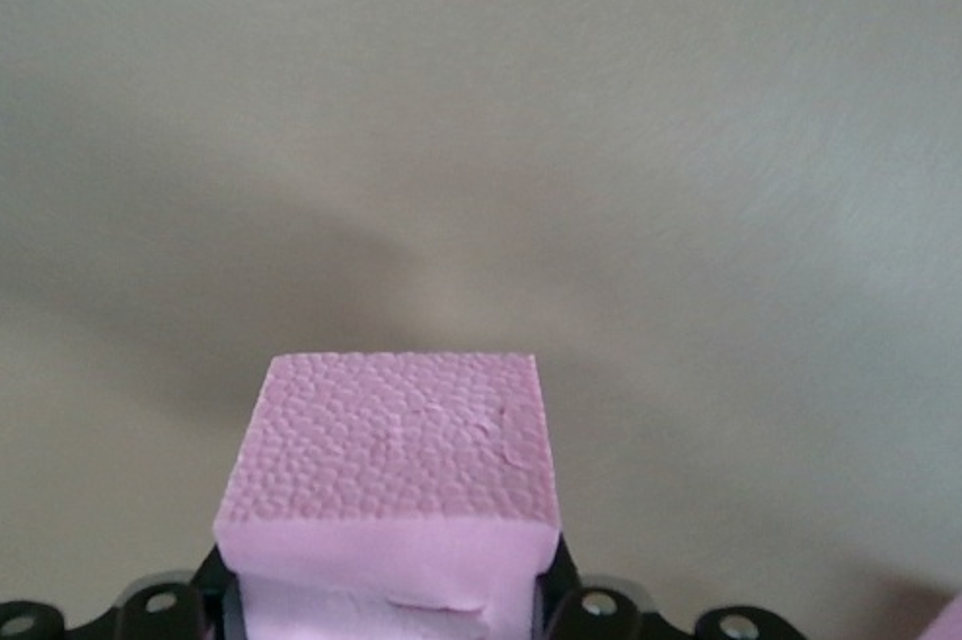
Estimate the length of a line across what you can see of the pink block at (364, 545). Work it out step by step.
Actual size ≈ 5.7 cm
Opposite edges: (219, 545), (554, 545)
Size in pixels = 554 - 219 = 335 px
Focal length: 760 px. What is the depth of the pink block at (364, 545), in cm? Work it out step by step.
Depth = focal length · actual size / size in pixels = 760 · 5.7 / 335 = 12.9 cm
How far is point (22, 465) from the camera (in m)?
0.256
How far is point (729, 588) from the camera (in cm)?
26.4
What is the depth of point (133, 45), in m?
0.216
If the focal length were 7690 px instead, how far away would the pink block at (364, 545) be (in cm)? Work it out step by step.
Depth = focal length · actual size / size in pixels = 7690 · 5.7 / 335 = 130.8 cm
